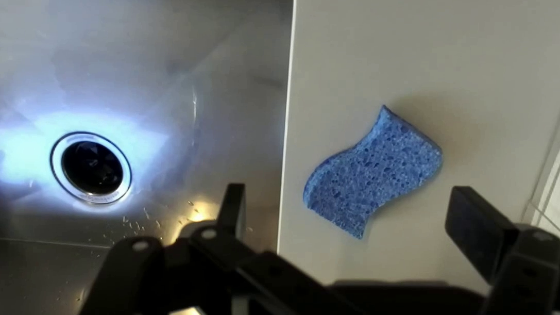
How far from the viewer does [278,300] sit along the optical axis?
0.267ft

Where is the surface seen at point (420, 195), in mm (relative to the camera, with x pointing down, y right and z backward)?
(35, 128, -347)

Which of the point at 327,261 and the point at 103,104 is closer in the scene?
the point at 327,261

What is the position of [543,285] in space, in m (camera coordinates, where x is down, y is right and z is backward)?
(0.030, 0.061, -0.088)

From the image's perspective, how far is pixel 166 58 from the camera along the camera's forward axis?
469mm

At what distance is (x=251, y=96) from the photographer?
1.595 ft

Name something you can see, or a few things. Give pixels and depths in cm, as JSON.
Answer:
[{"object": "countertop", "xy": [489, 49], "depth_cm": 29.2}]

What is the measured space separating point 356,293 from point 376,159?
23.9 centimetres

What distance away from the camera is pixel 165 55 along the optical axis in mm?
467

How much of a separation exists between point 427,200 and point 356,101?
11.8 centimetres

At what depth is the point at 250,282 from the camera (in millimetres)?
88

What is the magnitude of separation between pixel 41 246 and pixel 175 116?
32.7cm

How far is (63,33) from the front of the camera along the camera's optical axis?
460 millimetres

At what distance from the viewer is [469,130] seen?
32.0 cm

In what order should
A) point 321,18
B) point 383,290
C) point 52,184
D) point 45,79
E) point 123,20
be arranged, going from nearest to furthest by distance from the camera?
point 383,290, point 321,18, point 123,20, point 45,79, point 52,184

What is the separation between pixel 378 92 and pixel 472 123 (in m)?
0.085

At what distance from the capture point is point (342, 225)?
34.0cm

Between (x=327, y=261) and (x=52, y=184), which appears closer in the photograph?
(x=327, y=261)
